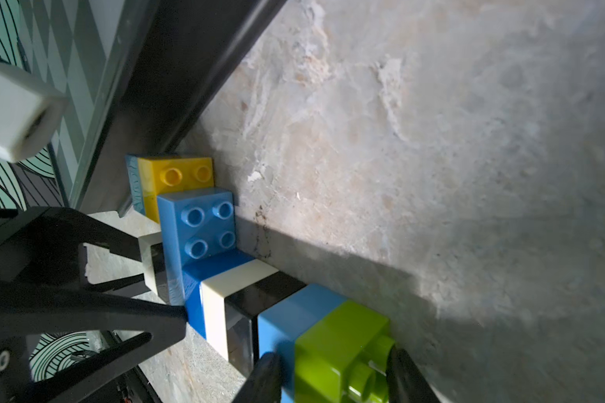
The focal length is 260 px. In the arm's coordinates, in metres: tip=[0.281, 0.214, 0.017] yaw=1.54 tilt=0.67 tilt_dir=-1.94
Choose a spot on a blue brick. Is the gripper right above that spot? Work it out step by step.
Blue brick: at (132, 182)
Spot straight below the gripper: (330, 363)
Gap right in the image: about -0.144 m
Gap up in the image: about 0.050 m
Image right, in the arm's axes = (cos(yaw), sin(yaw)) = (cos(1.54), sin(1.54)) = (0.031, 1.000)
Image up, in the arm's axes = (-sin(yaw), cos(yaw)) = (-1.000, 0.031)
Move = gap right * image right + gap up * image up = -0.144 * (0.031, 1.000) + 0.050 * (-1.000, 0.031) = (-0.054, -0.142) m
Goal = tip + move = (0.281, 0.214) + (-0.054, -0.142) = (0.227, 0.072) m
Length of the move = sqrt((-0.054)^2 + (-0.142)^2) = 0.152 m
Lined up (within 0.02 m)? 0.152 >= 0.02, so no
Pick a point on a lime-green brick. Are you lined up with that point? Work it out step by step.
Lime-green brick: at (325, 371)
Spot straight below the gripper: (330, 363)
Gap right in the image: about 0.004 m
Gap up in the image: about 0.006 m, ignoring height (the point only appears below the landing spot because of the viewpoint)
Image right, in the arm's axes = (cos(yaw), sin(yaw)) = (cos(1.54), sin(1.54)) = (0.031, 1.000)
Image up, in the arm's axes = (-sin(yaw), cos(yaw)) = (-1.000, 0.031)
Move = gap right * image right + gap up * image up = 0.004 * (0.031, 1.000) + 0.006 * (-1.000, 0.031) = (-0.006, 0.004) m
Goal = tip + move = (0.281, 0.214) + (-0.006, 0.004) = (0.275, 0.218) m
Length of the move = sqrt((-0.006)^2 + 0.004^2) = 0.007 m
Lined up (within 0.02 m)? 0.007 < 0.02, so yes
